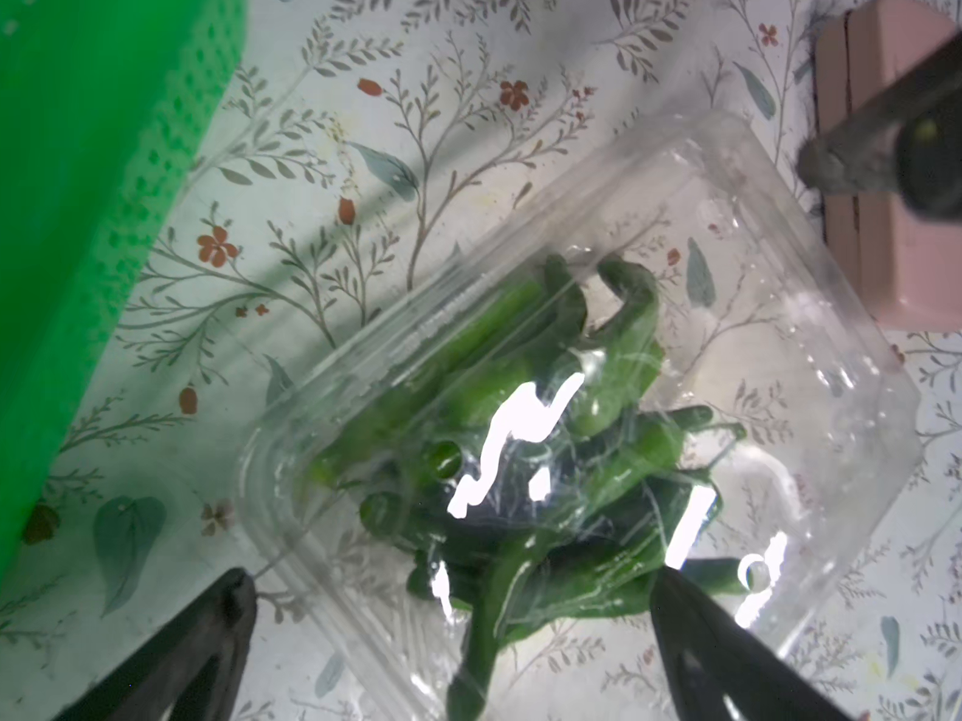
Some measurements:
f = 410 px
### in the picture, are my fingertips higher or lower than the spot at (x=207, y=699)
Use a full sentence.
In the picture, the fingertips appear higher than the spot at (x=207, y=699).

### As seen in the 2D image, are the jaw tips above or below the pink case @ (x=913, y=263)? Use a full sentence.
The jaw tips appear below the pink case @ (x=913, y=263) in the 2D image.

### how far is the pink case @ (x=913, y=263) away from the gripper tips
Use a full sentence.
From the fingertips, the distance to the pink case comes to 26.1 centimeters.

